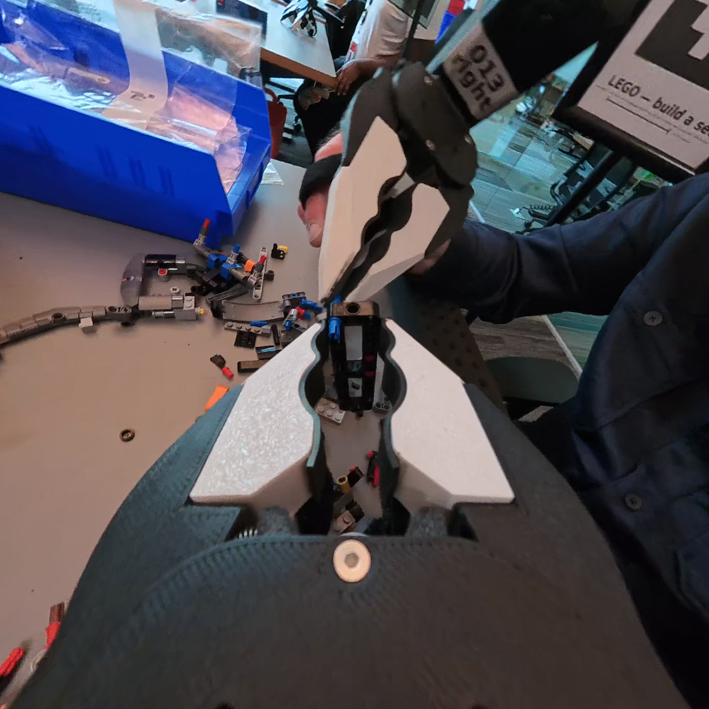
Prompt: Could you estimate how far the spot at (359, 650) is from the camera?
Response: 4.0 cm or so.

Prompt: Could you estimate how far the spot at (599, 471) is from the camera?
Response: 27.7 cm or so.

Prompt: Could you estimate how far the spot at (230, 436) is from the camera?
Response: 7.6 cm or so.

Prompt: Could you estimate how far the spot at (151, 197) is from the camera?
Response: 27.8 cm or so.

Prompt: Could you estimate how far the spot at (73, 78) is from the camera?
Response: 32.4 cm or so.

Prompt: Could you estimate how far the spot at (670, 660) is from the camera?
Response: 26.0 cm or so.

